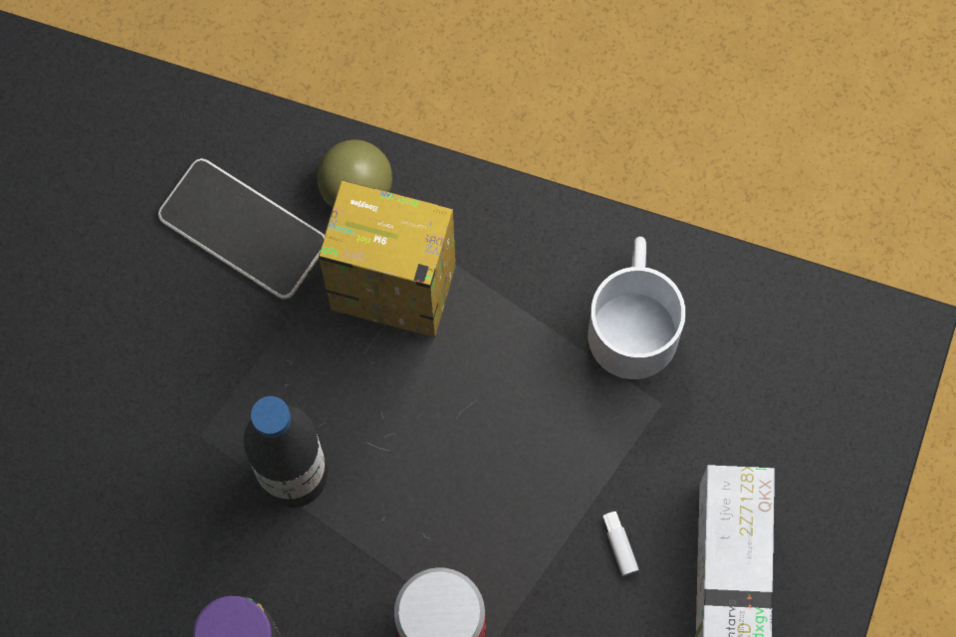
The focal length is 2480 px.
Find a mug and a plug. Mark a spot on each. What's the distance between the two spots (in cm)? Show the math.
Mug: pixel (635, 319), depth ~ 219.2 cm
Plug: pixel (620, 544), depth ~ 213.2 cm
Offset in the image plane ~ 19.4 cm
Depth offset = 219.2 - 213.2 = 6.0 cm
Distance = sqrt(offset in the image plane**2 + depth offset**2) = sqrt(19.4**2 + 6.0**2) = 20.3 cm
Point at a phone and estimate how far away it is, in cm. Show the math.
Pixel: (242, 228)
Opposite edges: (176, 186), (309, 271)
Apparent span = sqrt((309 - 176)**2 + (271 - 186)**2) = 158 px
True span ~ 14.4 cm
Depth = focal length * true span / apparent span = 2480 * 14.4 / 158 = 226.0 cm
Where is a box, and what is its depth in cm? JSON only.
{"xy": [388, 258], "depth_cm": 203.7}
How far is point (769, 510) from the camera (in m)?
2.066
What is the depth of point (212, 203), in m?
2.219
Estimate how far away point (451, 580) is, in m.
2.026
